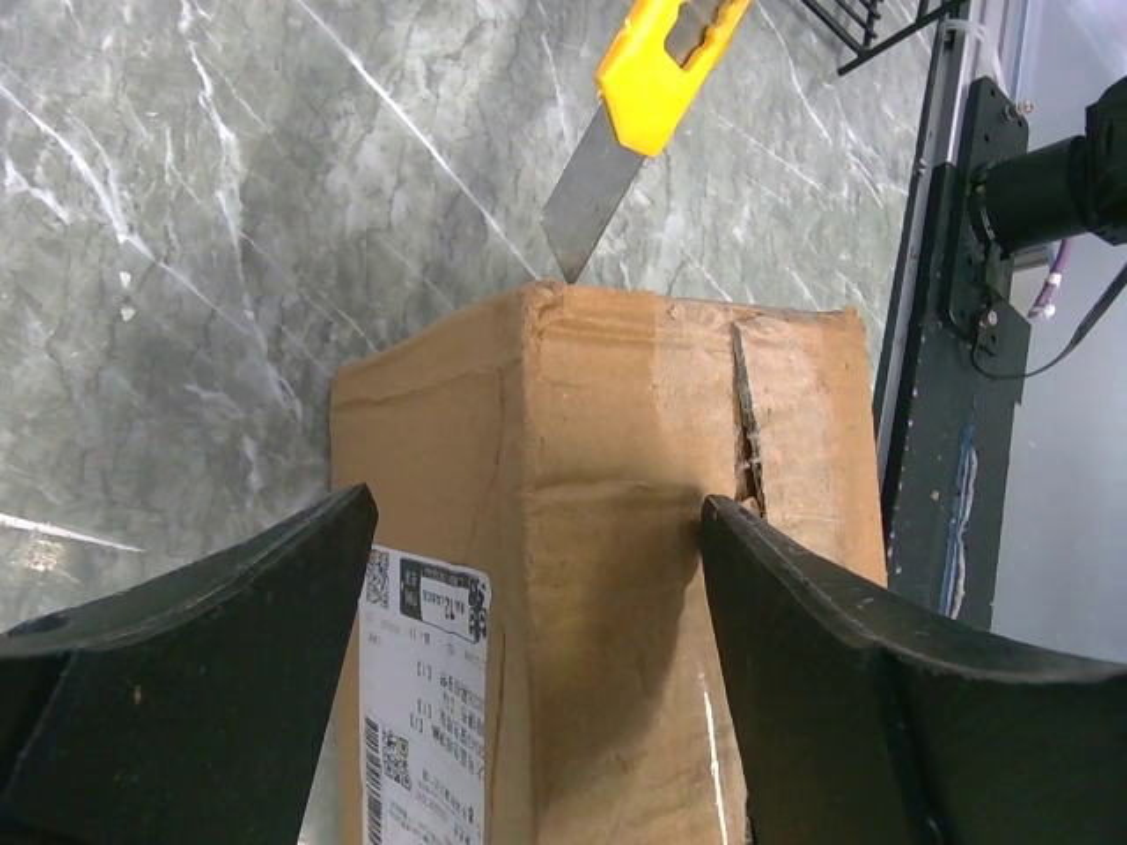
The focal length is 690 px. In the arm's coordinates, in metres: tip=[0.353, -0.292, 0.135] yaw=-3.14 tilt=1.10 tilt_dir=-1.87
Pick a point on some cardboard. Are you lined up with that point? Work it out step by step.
Cardboard: pixel (541, 440)
Going straight down, the gripper lands at: (533, 508)
Gap right in the picture ≈ -0.008 m
Gap up in the picture ≈ 0.013 m
Picture right, in the arm's axes = (cos(yaw), sin(yaw)) = (cos(-3.14), sin(-3.14)) = (-1.000, -0.002)
Picture up, in the arm's axes = (-sin(yaw), cos(yaw)) = (0.002, -1.000)
Move = gap right * picture right + gap up * picture up = -0.008 * (-1.000, -0.002) + 0.013 * (0.002, -1.000) = (0.008, -0.013) m
Goal = tip + move = (0.353, -0.292) + (0.008, -0.013) = (0.361, -0.305) m
Length of the move = sqrt(0.008^2 + (-0.013)^2) = 0.015 m
Lined up (within 0.02 m)? 0.015 < 0.02, so yes
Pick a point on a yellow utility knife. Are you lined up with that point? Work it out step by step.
Yellow utility knife: pixel (671, 43)
Going straight down, the gripper lands at: (533, 508)
Gap right in the picture ≈ 0.008 m
Gap up in the picture ≈ 0.090 m
Picture right, in the arm's axes = (cos(yaw), sin(yaw)) = (cos(-3.14), sin(-3.14)) = (-1.000, -0.002)
Picture up, in the arm's axes = (-sin(yaw), cos(yaw)) = (0.002, -1.000)
Move = gap right * picture right + gap up * picture up = 0.008 * (-1.000, -0.002) + 0.090 * (0.002, -1.000) = (-0.008, -0.090) m
Goal = tip + move = (0.353, -0.292) + (-0.008, -0.090) = (0.345, -0.382) m
Length of the move = sqrt((-0.008)^2 + (-0.090)^2) = 0.090 m
Lined up (within 0.02 m)? 0.090 >= 0.02, so no
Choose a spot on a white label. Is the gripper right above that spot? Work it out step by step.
White label: pixel (425, 608)
Going straight down, the gripper lands at: (533, 508)
Gap right in the picture ≈ -0.013 m
Gap up in the picture ≈ -0.024 m
Picture right, in the arm's axes = (cos(yaw), sin(yaw)) = (cos(-3.14), sin(-3.14)) = (-1.000, -0.002)
Picture up, in the arm's axes = (-sin(yaw), cos(yaw)) = (0.002, -1.000)
Move = gap right * picture right + gap up * picture up = -0.013 * (-1.000, -0.002) + (-0.024) * (0.002, -1.000) = (0.013, 0.024) m
Goal = tip + move = (0.353, -0.292) + (0.013, 0.024) = (0.366, -0.268) m
Length of the move = sqrt(0.013^2 + 0.024^2) = 0.027 m
Lined up (within 0.02 m)? 0.027 >= 0.02, so no
